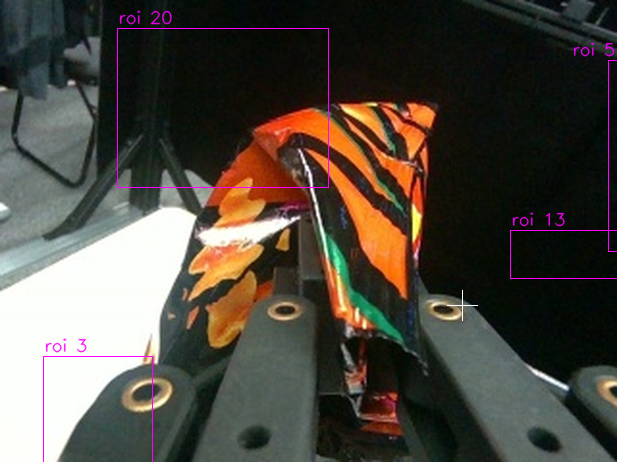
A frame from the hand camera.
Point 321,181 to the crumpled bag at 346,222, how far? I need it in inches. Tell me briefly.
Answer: Approximately 0.4 in.
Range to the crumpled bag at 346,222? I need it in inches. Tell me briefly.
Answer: 3.2 in.
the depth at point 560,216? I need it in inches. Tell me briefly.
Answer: About 42.3 in from the camera.
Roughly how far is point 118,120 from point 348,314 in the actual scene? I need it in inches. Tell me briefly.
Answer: Roughly 56.7 in in a straight line.
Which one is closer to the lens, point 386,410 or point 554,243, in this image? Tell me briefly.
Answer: Point 386,410 is nearer.
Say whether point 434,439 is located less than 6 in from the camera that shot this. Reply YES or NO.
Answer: YES
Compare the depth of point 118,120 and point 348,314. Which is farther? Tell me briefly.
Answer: point 118,120
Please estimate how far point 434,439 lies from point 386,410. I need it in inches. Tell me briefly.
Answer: Approximately 0.4 in.
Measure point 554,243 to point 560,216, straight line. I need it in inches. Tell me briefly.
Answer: Approximately 3.0 in.
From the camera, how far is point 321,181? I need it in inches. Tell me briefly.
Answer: It's roughly 3.3 in from the lens.
